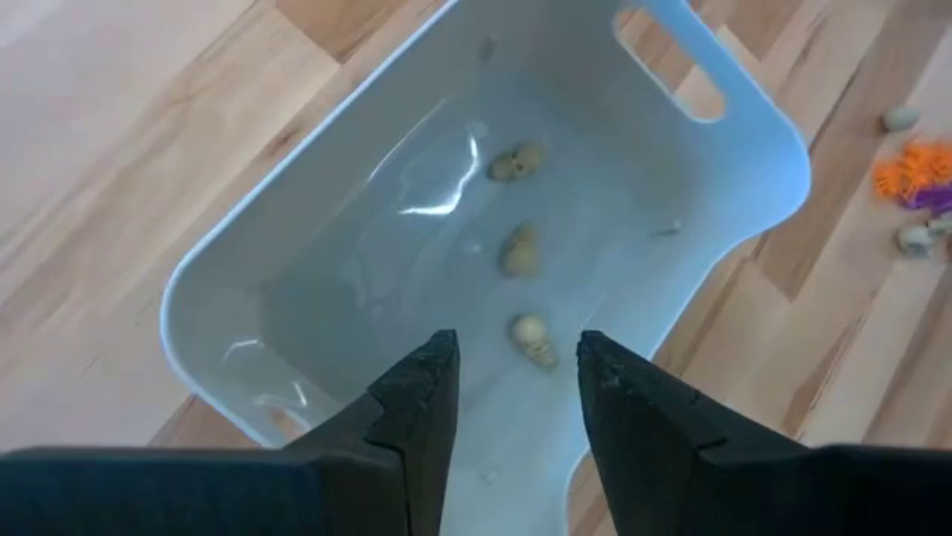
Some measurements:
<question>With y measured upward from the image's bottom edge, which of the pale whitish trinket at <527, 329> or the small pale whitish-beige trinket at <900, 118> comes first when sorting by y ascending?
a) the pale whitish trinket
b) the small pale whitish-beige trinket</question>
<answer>a</answer>
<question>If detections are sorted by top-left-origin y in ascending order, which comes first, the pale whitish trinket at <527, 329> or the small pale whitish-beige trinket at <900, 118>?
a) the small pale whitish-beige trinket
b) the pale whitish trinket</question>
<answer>a</answer>
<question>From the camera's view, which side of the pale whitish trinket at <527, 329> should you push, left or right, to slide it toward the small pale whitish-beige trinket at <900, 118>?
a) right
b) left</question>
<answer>b</answer>
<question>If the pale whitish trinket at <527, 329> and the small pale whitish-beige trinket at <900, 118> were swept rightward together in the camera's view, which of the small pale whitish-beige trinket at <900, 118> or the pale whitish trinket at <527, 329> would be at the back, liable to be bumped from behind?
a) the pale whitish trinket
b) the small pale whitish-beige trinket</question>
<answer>a</answer>
